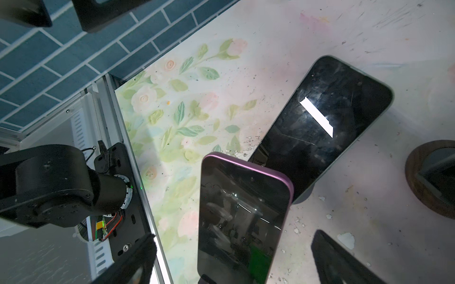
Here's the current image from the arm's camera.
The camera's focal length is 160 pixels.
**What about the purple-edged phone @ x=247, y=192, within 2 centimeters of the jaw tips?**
no

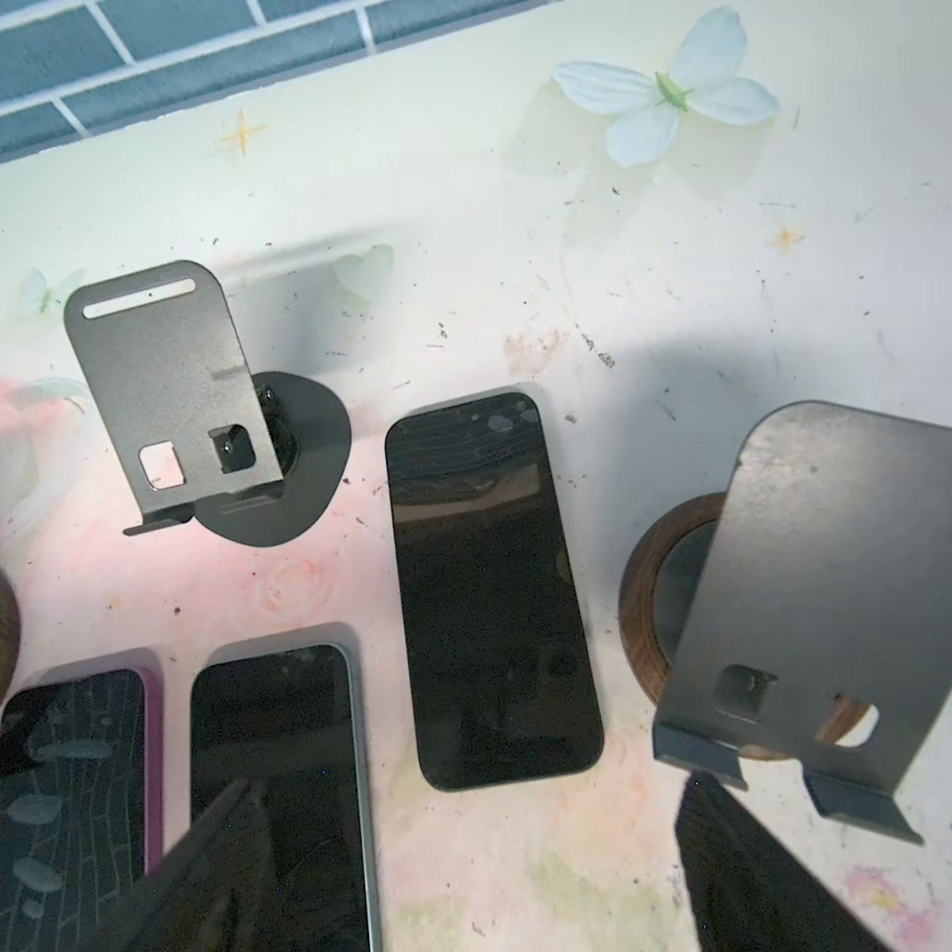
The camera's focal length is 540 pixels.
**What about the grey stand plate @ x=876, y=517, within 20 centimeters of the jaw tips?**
yes

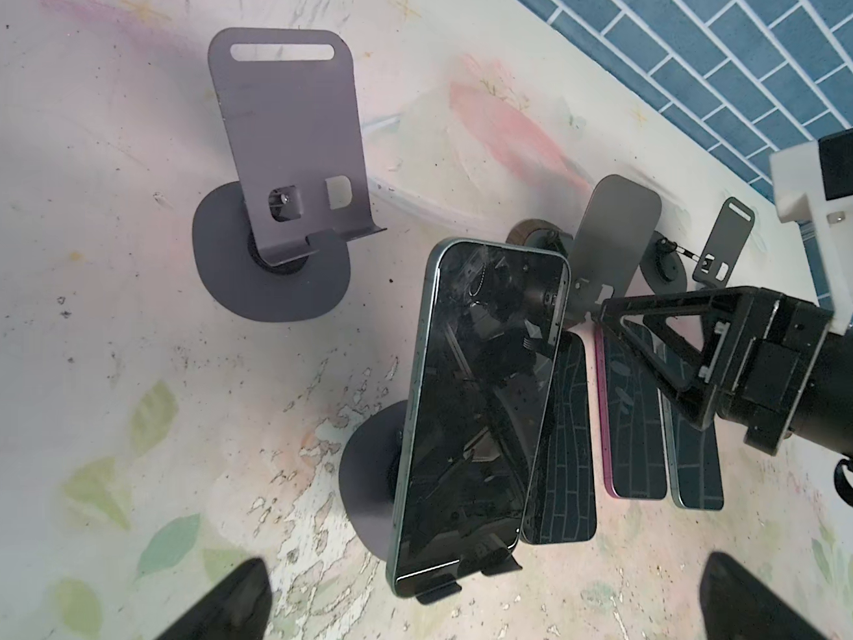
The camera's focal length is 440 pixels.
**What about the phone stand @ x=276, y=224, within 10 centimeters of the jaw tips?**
no

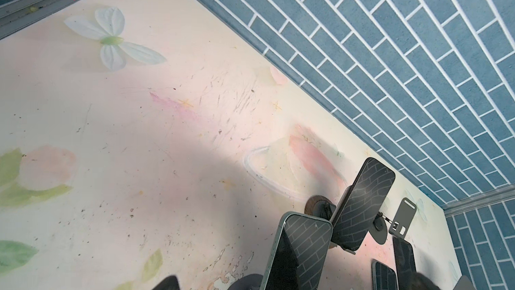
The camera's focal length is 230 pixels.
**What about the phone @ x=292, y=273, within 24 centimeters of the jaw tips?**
yes

